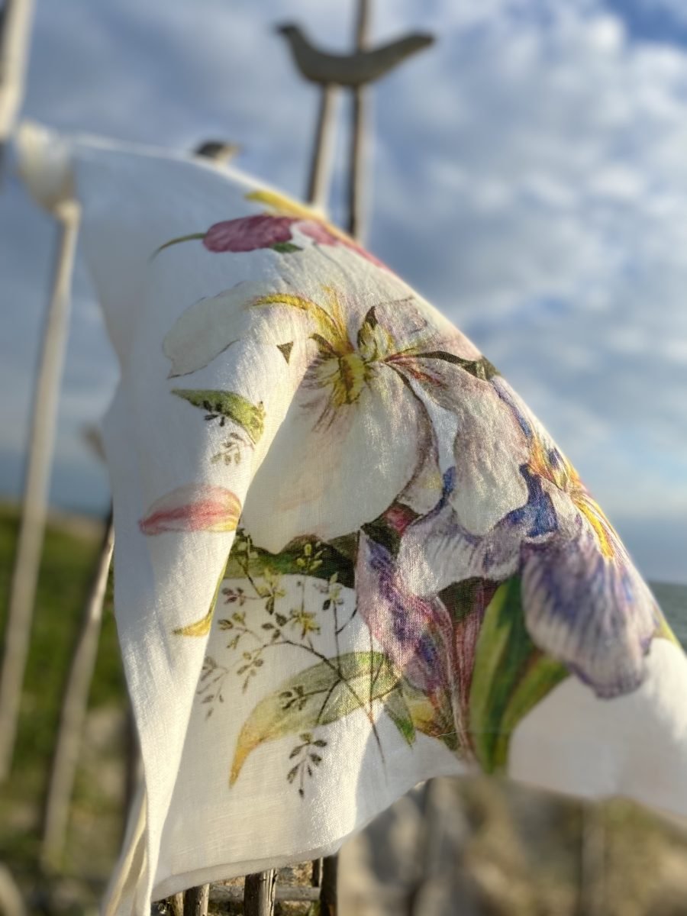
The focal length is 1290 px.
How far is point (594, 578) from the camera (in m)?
0.888
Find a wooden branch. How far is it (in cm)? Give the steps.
Position in the image: (73, 713)
Edge pixels: (46, 866), (109, 517)
Size in the image = √((109 − 46)² + (866 − 517)²) = 355 px
True size ≈ 63.2 cm
Depth = focal length × true size ÷ size in the image = 1290 × 63.2 ÷ 355 = 229.7 cm
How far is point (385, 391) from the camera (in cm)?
93.7
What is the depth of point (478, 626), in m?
0.906
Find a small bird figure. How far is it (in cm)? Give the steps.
Position in the image: (349, 62)
Edge pixels: (295, 59), (432, 42)
Size in the image = √((432 − 295)² + (59 − 42)²) = 138 px
True size ≈ 19.1 cm
Depth = focal length × true size ÷ size in the image = 1290 × 19.1 ÷ 138 = 178.5 cm
